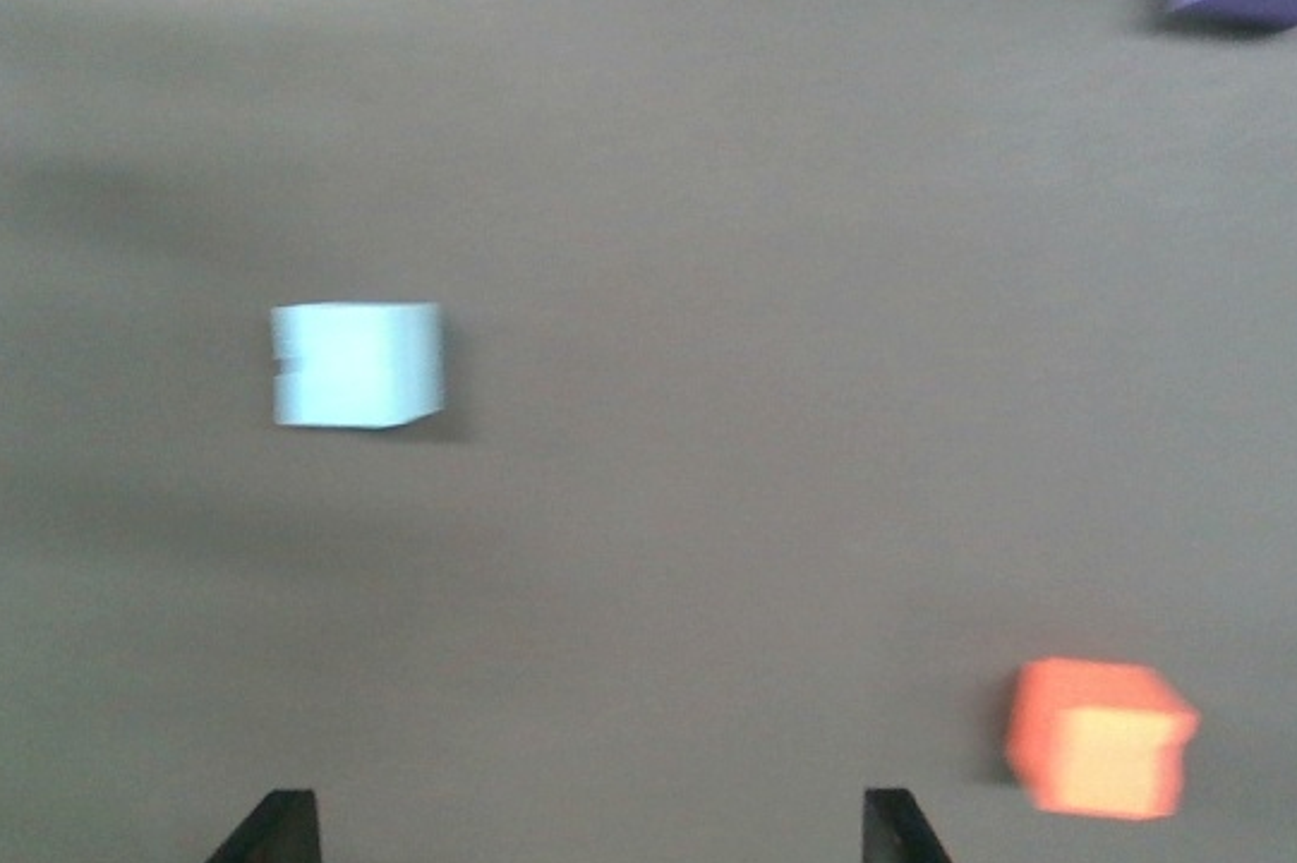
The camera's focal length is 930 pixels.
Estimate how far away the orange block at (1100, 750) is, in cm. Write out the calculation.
Real span ~ 8.4 cm
Endpoints: (1094, 813), (1109, 665)
Apparent span = sqrt((1109 - 1094)**2 + (813 - 665)**2) = 149 px
Depth = focal length * real span / apparent span = 930 * 8.4 / 149 = 52.4 cm
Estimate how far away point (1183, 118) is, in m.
0.47
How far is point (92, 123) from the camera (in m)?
0.52
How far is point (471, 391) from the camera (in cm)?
53.8
